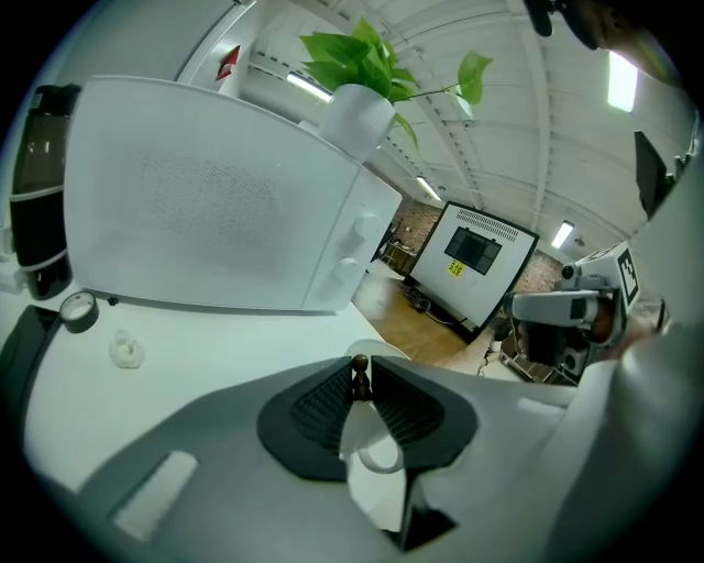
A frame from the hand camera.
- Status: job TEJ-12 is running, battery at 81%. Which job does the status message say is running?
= The running job is TEJ-12.
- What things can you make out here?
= I can see a white microwave-like appliance, a leafy potted plant, a dark bottle-like container, a roll of tape, a large white panel on a dark frame, ceiling lights and a gripper.
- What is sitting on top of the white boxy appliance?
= A leafy plant in a white pot.
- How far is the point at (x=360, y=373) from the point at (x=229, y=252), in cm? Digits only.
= 18.8
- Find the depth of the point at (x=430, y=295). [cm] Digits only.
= 71.9
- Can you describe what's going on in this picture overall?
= A gripper with dark ribbed fingers reaches over a white surface, holding a small brown object between its tips. A white microwave-like appliance with a potted plant on top stands behind it. Beyond that is a large room with a pale ceiling and bright strip lights.
